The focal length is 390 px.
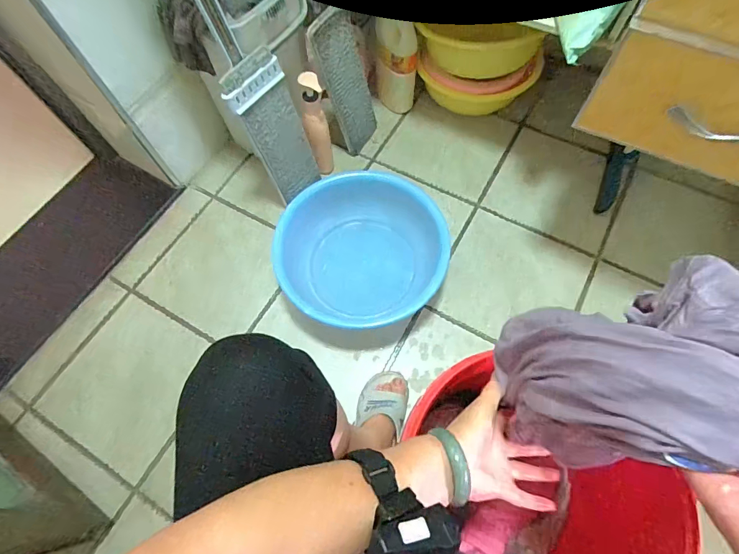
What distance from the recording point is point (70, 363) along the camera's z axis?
32.22 inches

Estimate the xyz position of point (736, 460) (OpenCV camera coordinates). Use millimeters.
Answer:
(199, 100, 212)

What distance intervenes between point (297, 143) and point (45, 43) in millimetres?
556

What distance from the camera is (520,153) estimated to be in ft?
3.37

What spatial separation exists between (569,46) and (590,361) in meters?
0.60

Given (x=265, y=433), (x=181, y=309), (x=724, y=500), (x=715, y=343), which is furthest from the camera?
(x=181, y=309)

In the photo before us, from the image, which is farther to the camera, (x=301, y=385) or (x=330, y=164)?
(x=330, y=164)

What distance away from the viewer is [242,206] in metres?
1.02

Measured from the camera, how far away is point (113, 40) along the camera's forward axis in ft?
2.45

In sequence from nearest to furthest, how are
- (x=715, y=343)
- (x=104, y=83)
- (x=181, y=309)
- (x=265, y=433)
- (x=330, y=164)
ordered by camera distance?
(x=715, y=343), (x=265, y=433), (x=104, y=83), (x=181, y=309), (x=330, y=164)

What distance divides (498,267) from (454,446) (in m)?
0.61

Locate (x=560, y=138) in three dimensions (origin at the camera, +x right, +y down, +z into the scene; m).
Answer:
(0.508, -0.368, 1.041)

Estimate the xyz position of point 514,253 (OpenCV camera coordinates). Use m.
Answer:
(0.340, -0.054, 0.914)

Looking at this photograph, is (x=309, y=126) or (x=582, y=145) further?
(x=582, y=145)

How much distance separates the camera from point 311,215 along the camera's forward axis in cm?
86.3

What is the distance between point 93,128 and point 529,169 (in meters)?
1.13

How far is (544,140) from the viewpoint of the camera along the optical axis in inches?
41.05

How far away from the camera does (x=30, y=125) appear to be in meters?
0.89

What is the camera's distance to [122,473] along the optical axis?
75.5 centimetres

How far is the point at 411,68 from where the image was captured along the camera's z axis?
0.98m

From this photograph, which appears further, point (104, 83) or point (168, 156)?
point (168, 156)

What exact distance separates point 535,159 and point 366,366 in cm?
69.1

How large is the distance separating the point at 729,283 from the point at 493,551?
1.736 ft
